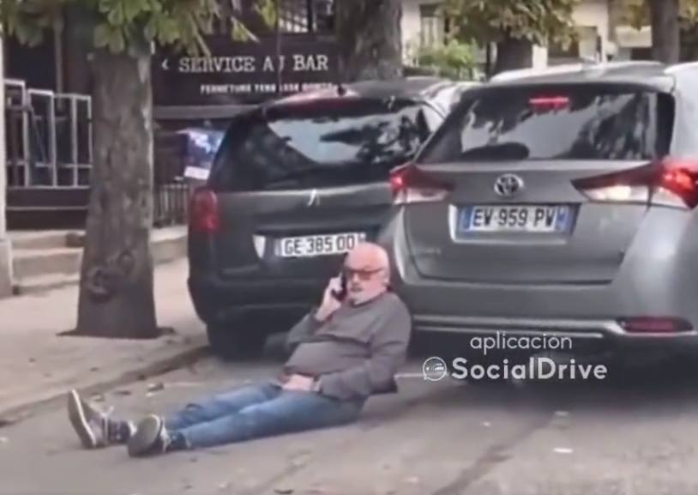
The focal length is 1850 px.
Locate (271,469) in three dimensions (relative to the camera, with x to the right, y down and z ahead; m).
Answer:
(-0.35, 1.01, 8.45)

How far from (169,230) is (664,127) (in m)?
11.3

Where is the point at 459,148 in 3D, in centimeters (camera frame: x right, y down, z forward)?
(60, -53, 1002)

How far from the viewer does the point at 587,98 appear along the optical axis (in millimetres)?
9859

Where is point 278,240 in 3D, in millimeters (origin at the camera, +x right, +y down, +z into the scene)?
(-438, -42, 11469)

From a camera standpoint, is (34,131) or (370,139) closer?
(370,139)

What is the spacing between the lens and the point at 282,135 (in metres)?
11.8

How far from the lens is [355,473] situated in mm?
8344

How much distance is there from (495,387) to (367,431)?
1509 millimetres

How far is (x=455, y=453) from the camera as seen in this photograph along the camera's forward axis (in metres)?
8.76

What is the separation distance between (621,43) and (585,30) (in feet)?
26.8

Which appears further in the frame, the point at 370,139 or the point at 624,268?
the point at 370,139

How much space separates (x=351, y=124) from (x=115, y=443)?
11.2 ft

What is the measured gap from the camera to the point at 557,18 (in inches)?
958

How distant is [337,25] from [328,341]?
8.17 meters

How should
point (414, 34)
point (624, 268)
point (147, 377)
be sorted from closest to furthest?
1. point (624, 268)
2. point (147, 377)
3. point (414, 34)

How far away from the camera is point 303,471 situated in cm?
841

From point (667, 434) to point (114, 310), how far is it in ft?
15.6

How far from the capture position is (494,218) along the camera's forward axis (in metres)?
9.59

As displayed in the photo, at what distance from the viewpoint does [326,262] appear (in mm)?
11406

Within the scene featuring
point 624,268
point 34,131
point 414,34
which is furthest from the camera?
point 414,34

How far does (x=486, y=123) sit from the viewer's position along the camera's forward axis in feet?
33.0

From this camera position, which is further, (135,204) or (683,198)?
(135,204)
